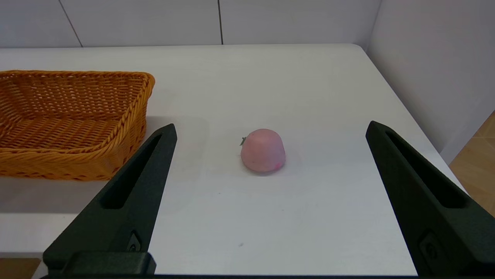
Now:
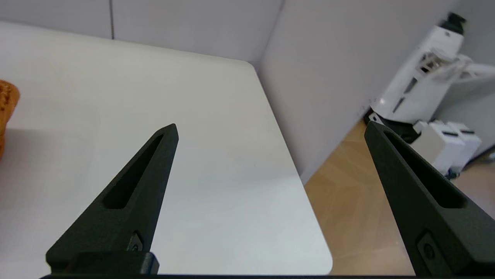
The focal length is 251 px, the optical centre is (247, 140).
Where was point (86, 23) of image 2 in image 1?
[201, 35]
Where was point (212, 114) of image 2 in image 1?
[319, 94]
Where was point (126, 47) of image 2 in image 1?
[233, 50]
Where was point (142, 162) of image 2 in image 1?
on the gripper
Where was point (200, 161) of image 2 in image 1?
[311, 137]
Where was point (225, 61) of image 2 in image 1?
[327, 48]
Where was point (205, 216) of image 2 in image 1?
[323, 189]
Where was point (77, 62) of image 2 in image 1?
[195, 66]
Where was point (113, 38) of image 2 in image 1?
[221, 44]
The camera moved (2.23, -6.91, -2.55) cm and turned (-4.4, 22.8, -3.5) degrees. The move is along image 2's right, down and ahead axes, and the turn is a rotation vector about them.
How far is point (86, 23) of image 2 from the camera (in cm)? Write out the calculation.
Match in image 1: (201, 35)
Lens distortion: small
Without the rotation = (201, 35) rotated by (4.4, -22.8, 3.5) degrees = (87, -16)
Parallax in y = -16 - 23 = -39 px
Pixels from centre = -16 - 140 = -156 px
Depth = (focal length * move down - pixels from centre * move ahead) / parallax = (251 * (-6.91) - (-156) * (-2.55)) / (-39) = (-1734.41 - 397.8) / (-39) = -2132.21 / (-39) = 54.7 cm
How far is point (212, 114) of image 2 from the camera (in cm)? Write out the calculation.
Match in image 1: (319, 94)
Lens distortion: small
Without the rotation = (319, 94) rotated by (4.4, -22.8, 3.5) degrees = (221, 77)
Parallax in y = 77 - 114 = -37 px
Pixels from centre = 77 - 140 = -63 px
Depth = (focal length * move down - pixels from centre * move ahead) / parallax = (251 * (-6.91) - (-63) * (-2.55)) / (-37) = (-1734.41 - 160.65) / (-37) = -1895.06 / (-37) = 51.2 cm
